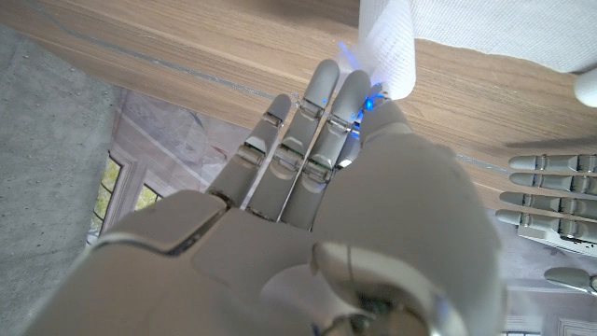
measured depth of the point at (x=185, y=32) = 0.255 meters
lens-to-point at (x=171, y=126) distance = 0.610 meters
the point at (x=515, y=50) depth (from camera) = 0.148 meters
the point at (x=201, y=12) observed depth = 0.213 meters
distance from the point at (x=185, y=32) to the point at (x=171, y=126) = 0.430 meters
